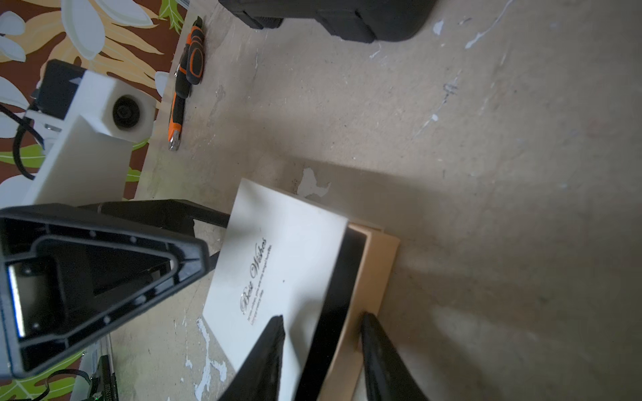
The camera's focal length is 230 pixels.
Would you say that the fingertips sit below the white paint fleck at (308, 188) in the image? Yes.
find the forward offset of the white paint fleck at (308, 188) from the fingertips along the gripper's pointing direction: Something like 8.3 cm.
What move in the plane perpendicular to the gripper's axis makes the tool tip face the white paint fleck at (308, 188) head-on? Slide 0.9 cm left and 2.3 cm up.
